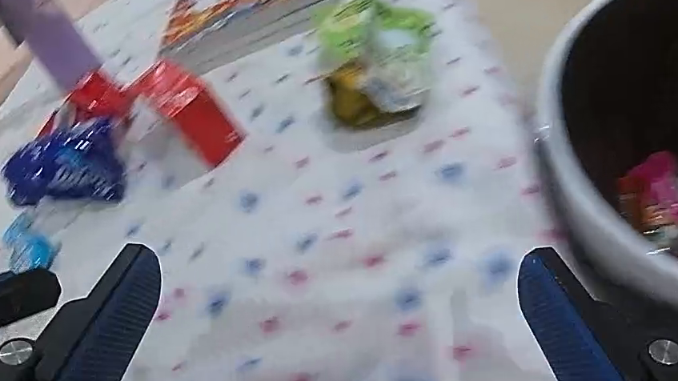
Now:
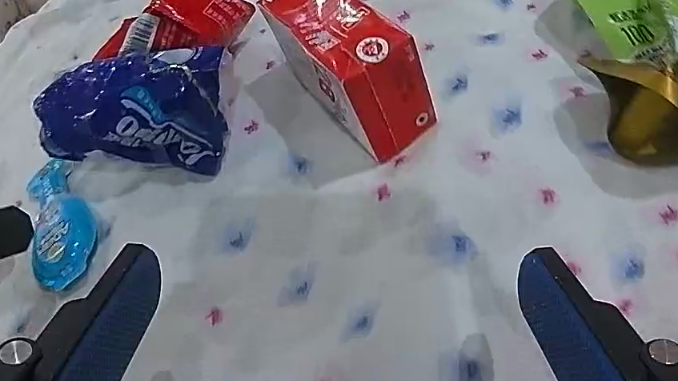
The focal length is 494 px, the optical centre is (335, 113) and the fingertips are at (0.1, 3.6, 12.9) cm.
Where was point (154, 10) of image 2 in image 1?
[71, 102]
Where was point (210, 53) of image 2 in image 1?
[104, 120]
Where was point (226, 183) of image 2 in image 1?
[127, 202]
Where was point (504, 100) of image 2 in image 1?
[285, 114]
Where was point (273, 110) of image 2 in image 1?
[153, 152]
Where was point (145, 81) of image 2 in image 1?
[69, 144]
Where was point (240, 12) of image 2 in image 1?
[128, 96]
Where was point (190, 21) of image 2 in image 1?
[95, 107]
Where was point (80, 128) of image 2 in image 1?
[32, 183]
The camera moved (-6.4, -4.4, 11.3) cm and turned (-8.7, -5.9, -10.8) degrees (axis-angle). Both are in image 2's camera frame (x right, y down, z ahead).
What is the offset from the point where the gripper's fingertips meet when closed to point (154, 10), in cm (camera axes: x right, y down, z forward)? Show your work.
In image 1: (71, 102)
Lens distortion: too large to triangulate
Depth by eye ≈ 23.8 cm
Right of the camera ≈ -9.3 cm
Down from the camera ≈ -5.3 cm
From the fingertips = (right, down, depth) - fingertips = (-9.3, -5.3, 23.8) - (0.1, 3.6, 12.9) = (-9.4, -8.9, 10.9) cm
Between the fingers? no
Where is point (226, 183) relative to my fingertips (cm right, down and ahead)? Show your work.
In image 1: (127, 202)
Lens distortion: large, but it mostly cancels out here
Without the rotation = (127, 202) rotated by (8.7, 5.9, 10.8) degrees = (181, 91)
Disparity in y = 91 - 183 = -92 px
Pixels from centre = 91 - 113 = -22 px
Depth = (focal length × move down - pixels from centre × move ahead) / disparity = (494 × (-4.4) - (-22) × 11.3) / (-92) = (-2173.6 - (-248.6)) / (-92) = -1925 / (-92) = 20.9 cm
Right of the camera = (x - centre x) × depth / focal length = (226 - 335) × 20.9 / 494 = -4.6 cm
Down from the camera = (y - centre y) × depth / focal length = (183 - 113) × 20.9 / 494 = 3.0 cm
From the fingertips = (right, down, depth) - fingertips = (-4.6, 3.0, 20.9) - (0.1, 3.6, 12.9) = (-4.7, -0.6, 8.0) cm
Between the fingers? no
